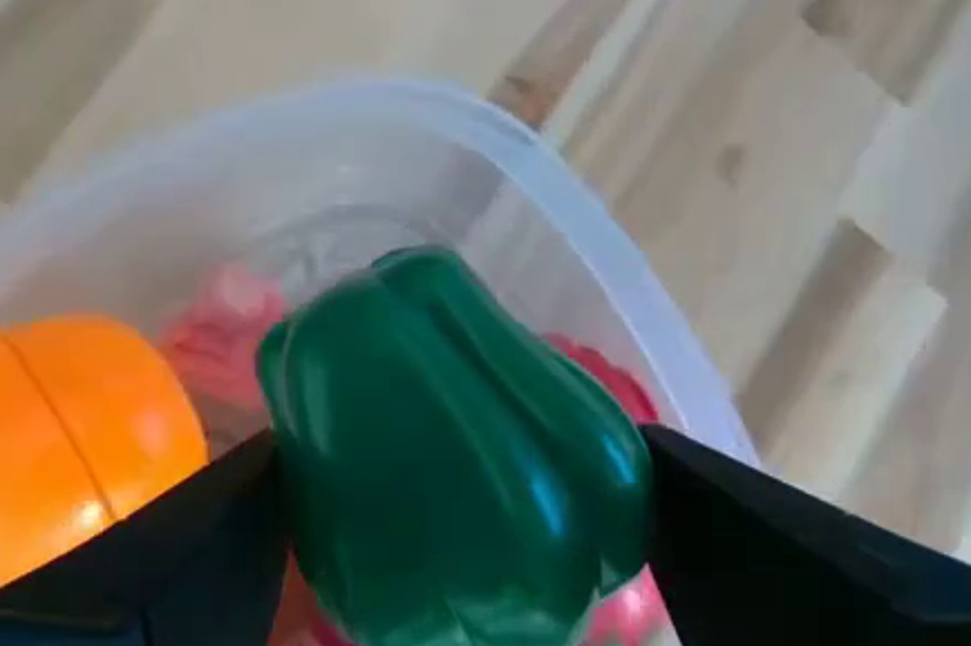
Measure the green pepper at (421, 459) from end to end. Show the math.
Physical size: about 5.2 cm
Endpoints: (281, 319), (585, 623)
Size in pixels = sqrt((585 - 281)^2 + (623 - 319)^2) = 430 px
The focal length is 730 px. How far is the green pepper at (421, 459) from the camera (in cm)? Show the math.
Distance = focal length * physical size / size in pixels = 730 * 5.2 / 430 = 8.8 cm
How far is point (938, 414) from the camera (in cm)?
21.0
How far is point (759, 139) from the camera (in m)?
0.20
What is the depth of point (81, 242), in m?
0.17
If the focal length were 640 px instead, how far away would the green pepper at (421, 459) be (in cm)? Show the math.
Distance = focal length * physical size / size in pixels = 640 * 5.2 / 430 = 7.7 cm
